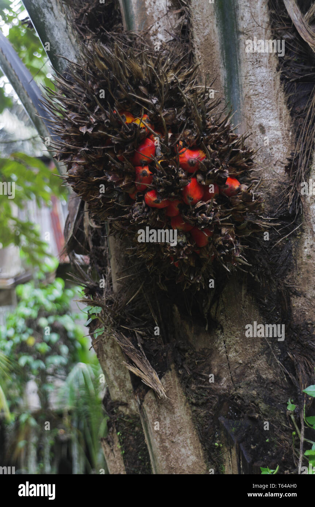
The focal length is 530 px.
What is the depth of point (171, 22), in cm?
90.8
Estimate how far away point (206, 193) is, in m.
0.748
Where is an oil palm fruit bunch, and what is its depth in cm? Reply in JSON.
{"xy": [156, 159], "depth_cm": 72.8}
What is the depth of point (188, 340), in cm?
88.0
